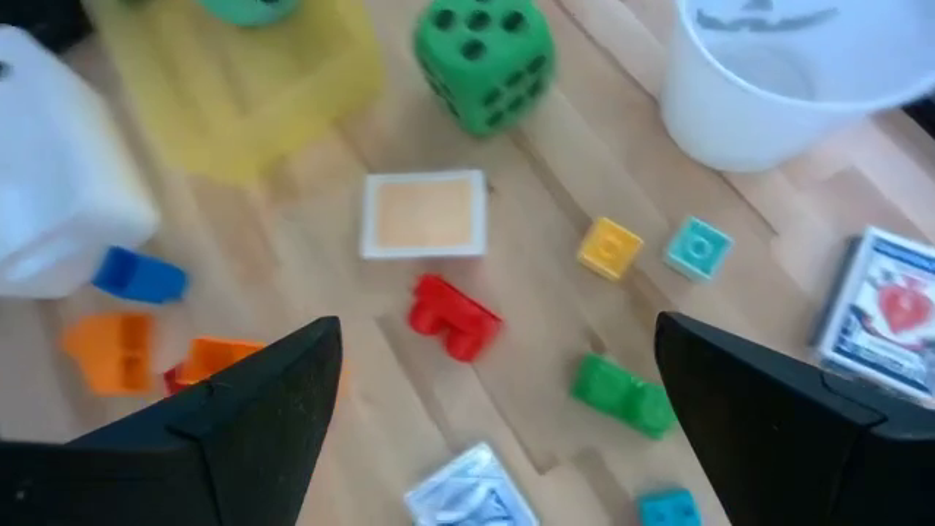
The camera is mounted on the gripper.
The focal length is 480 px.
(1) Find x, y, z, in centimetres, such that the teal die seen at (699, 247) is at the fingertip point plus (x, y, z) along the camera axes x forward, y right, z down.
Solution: (21.0, 14.7, -2.7)
